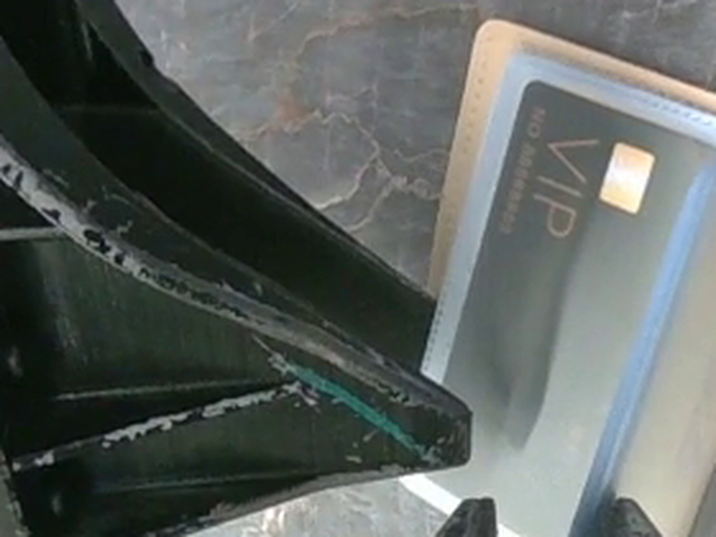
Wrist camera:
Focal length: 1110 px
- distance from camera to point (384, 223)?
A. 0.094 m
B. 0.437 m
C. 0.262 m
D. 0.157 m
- C.
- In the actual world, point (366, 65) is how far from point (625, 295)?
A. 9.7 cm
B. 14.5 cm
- A.
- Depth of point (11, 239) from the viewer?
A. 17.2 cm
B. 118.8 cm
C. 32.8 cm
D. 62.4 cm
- A.
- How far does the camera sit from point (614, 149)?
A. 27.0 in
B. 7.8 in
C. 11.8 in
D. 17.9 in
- B.
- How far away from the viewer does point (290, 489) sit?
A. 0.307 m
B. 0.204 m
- B.
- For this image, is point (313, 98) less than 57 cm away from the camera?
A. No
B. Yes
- B.
